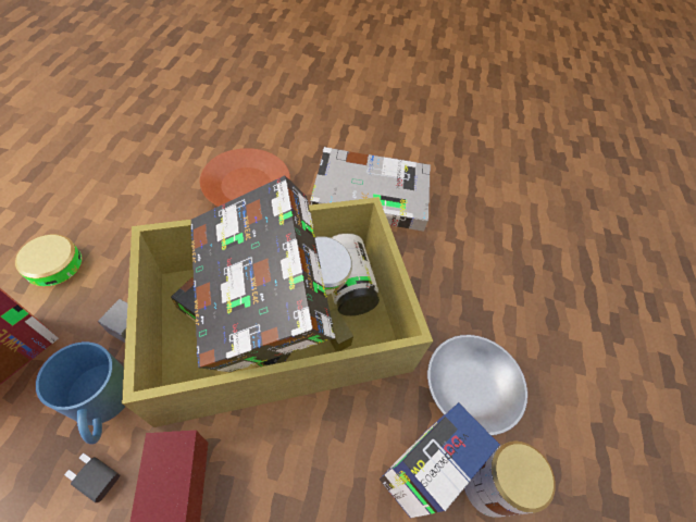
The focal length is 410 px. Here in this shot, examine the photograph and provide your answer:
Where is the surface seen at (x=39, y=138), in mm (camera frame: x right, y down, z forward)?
(-637, -253, 850)

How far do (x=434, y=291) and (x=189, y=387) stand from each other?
1.409 ft

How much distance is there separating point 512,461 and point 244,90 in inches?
37.20

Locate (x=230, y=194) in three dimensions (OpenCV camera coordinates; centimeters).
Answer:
(-23.2, -13.1, 80.8)

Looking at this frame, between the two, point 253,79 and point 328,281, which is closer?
point 328,281

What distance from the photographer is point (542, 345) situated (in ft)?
2.262

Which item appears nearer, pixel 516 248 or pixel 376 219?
pixel 376 219

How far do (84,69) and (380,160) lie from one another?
2.492ft

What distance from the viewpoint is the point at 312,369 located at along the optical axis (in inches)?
20.56

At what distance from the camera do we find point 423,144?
37.50 inches

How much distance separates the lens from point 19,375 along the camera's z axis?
0.586 meters

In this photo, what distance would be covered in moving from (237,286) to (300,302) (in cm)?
9.4

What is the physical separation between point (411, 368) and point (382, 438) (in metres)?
0.110

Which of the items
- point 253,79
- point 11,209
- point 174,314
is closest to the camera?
point 174,314

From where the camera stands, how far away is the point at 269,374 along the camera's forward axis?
1.643 feet

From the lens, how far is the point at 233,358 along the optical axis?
0.477 m

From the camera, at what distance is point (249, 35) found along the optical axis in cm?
114.5

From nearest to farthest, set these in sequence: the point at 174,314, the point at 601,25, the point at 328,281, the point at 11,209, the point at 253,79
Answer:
the point at 328,281 → the point at 174,314 → the point at 11,209 → the point at 253,79 → the point at 601,25

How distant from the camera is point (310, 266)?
1.637 feet

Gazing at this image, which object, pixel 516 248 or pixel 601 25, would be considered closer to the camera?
pixel 516 248

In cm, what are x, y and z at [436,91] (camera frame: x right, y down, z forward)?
(23.2, -44.2, 107.5)

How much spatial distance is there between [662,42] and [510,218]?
1066 millimetres

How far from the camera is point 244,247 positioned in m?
0.516
